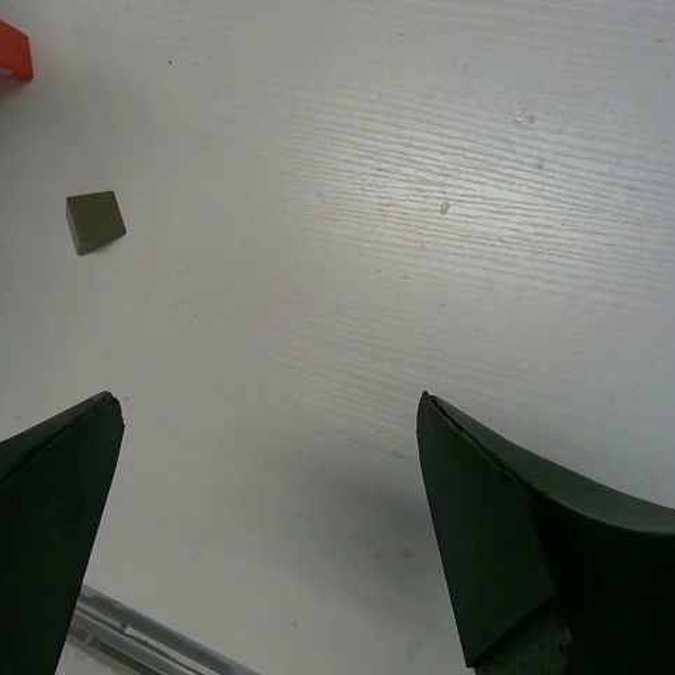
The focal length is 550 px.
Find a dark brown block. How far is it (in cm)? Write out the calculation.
Location: (92, 214)
Edges: (69, 227), (120, 214)
Span in the image = sqrt((120 - 69)^2 + (227 - 214)^2) = 53 px
Physical span: about 3.1 cm
Distance = focal length * physical span / span in the image = 550 * 3.1 / 53 = 32.2 cm
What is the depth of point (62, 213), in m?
0.357
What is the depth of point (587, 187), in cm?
25.2
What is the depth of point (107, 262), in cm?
34.7
